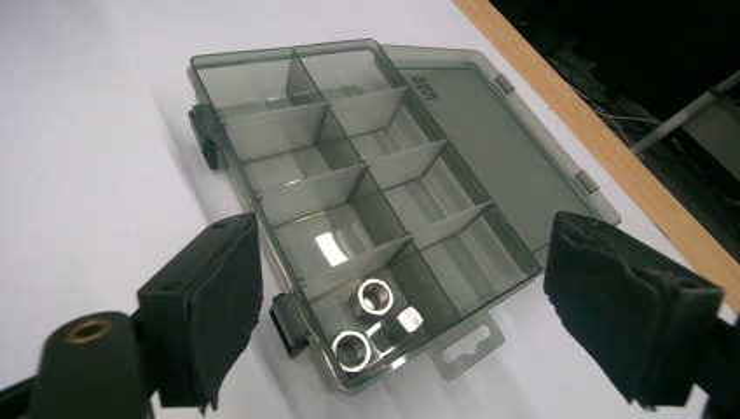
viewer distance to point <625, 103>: 59.5 inches
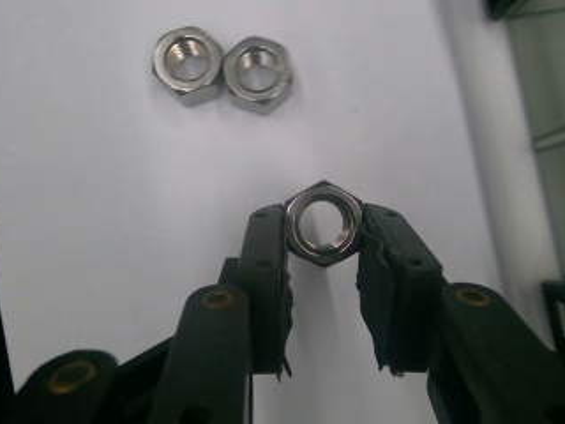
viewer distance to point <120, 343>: 5.0 inches
